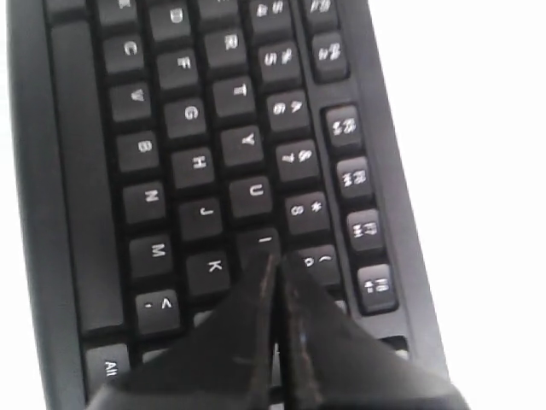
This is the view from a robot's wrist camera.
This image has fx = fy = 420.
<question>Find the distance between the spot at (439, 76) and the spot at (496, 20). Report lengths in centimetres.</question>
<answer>3.4</answer>
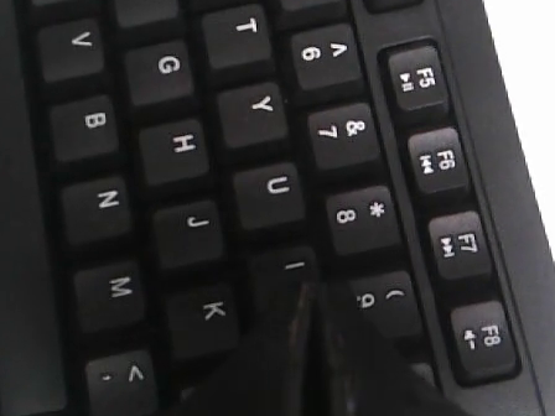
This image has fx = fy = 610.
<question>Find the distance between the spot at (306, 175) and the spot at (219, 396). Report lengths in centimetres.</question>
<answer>7.0</answer>
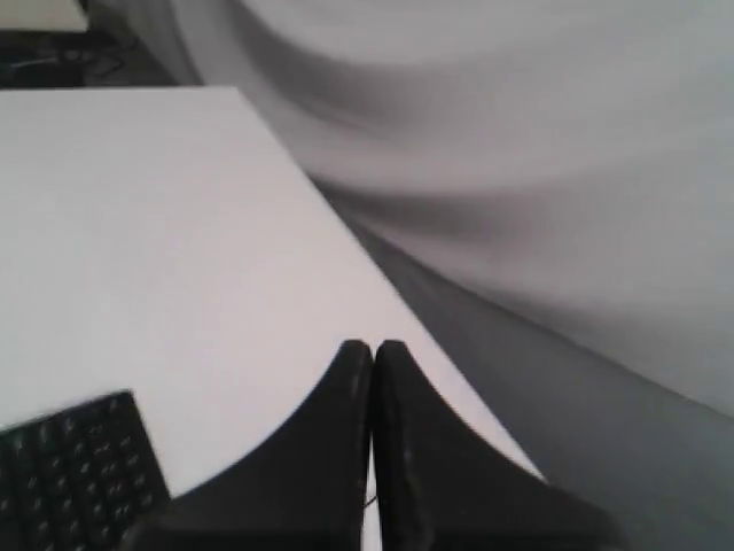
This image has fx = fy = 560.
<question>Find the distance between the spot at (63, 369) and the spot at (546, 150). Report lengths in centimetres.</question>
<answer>64.7</answer>
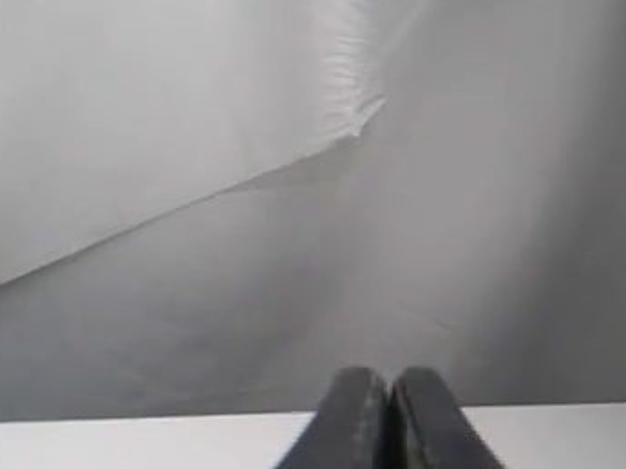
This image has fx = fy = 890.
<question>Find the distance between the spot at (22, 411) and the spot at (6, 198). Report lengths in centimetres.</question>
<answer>25.9</answer>
